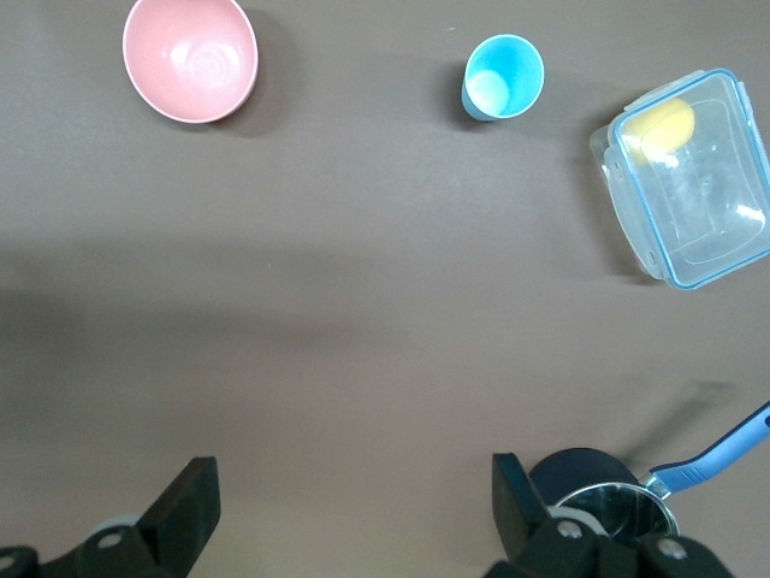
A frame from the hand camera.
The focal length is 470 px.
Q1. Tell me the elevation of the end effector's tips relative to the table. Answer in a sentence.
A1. I'd estimate 399 millimeters.

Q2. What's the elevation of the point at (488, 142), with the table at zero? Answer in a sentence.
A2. It's 0 millimeters up.

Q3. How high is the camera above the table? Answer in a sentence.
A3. The camera is at 549 millimeters.

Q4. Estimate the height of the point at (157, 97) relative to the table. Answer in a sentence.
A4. It's 42 millimeters up.

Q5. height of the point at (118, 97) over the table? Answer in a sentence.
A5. It's 0 millimeters up.

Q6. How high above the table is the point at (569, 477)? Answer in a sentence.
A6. It's 57 millimeters up.

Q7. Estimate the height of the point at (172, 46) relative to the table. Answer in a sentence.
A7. Its height is 23 millimeters.

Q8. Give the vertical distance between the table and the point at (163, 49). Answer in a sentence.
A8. Its height is 27 millimeters.

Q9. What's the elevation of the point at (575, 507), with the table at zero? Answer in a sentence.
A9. It's 73 millimeters up.

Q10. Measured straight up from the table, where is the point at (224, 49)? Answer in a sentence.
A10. It's 17 millimeters up.

